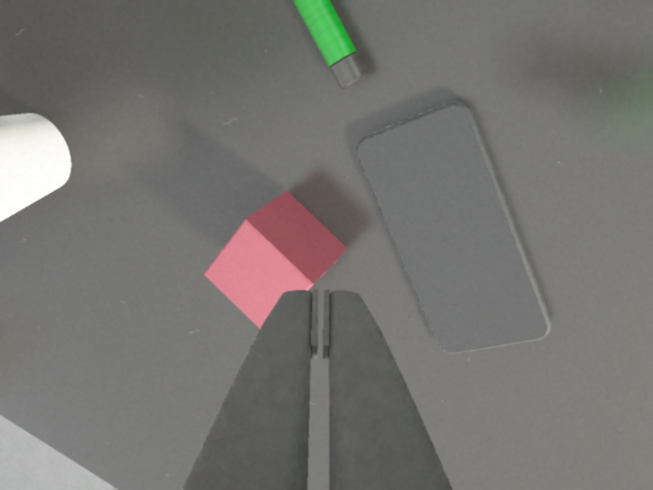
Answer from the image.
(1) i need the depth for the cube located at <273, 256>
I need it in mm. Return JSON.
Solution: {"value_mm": 354}
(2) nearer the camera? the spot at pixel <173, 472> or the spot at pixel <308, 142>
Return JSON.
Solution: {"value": "spot at pixel <308, 142>"}
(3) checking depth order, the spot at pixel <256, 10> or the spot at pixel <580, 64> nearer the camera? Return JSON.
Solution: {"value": "spot at pixel <580, 64>"}
